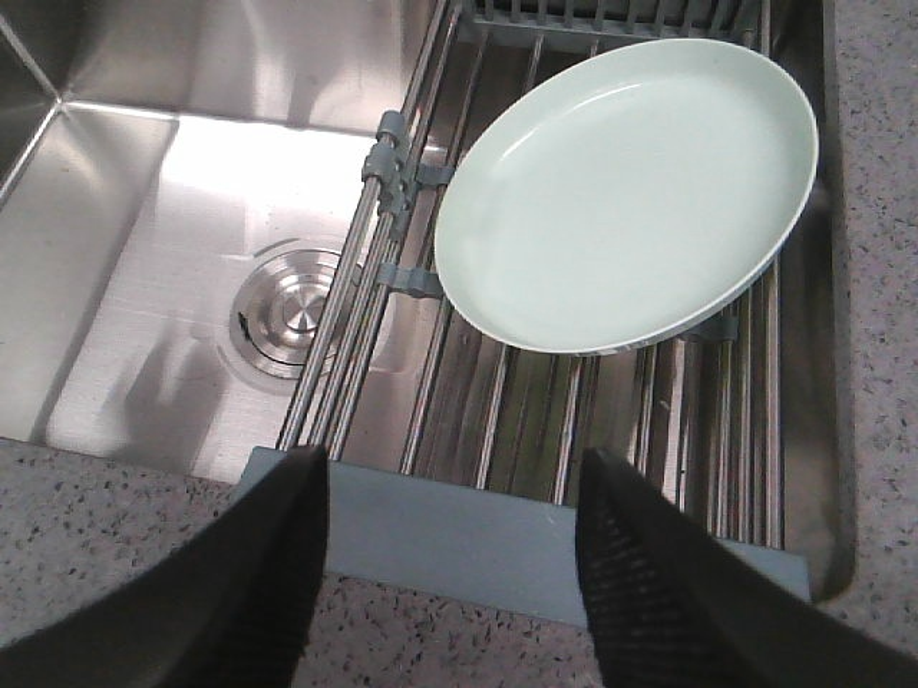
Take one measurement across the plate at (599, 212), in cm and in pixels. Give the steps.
Actual size ≈ 17.2 cm
Endpoints: (444, 290), (810, 107)
Apparent size = √((810 − 444)² + (290 − 107)²) = 409 px
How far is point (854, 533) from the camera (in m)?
0.234
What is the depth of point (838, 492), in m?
0.249
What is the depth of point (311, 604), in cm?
10.8
